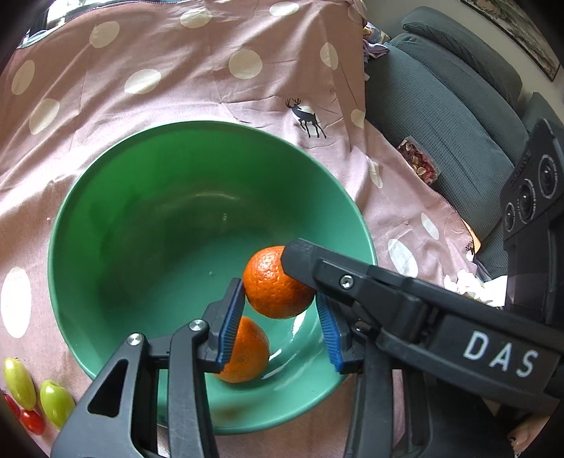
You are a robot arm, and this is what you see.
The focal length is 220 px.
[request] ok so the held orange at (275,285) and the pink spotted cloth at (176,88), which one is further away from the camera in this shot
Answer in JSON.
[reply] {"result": "pink spotted cloth"}
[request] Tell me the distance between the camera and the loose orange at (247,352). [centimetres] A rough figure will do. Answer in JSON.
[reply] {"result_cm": 11}
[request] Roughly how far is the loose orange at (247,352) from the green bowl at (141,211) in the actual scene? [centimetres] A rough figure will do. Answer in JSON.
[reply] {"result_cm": 14}
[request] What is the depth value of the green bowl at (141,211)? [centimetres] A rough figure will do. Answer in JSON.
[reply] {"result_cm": 16}
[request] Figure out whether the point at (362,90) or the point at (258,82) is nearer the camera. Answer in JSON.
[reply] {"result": "point at (258,82)"}
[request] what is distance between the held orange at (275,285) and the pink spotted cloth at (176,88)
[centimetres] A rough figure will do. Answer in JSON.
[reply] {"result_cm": 38}
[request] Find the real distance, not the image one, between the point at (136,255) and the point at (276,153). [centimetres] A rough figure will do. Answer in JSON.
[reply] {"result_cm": 15}
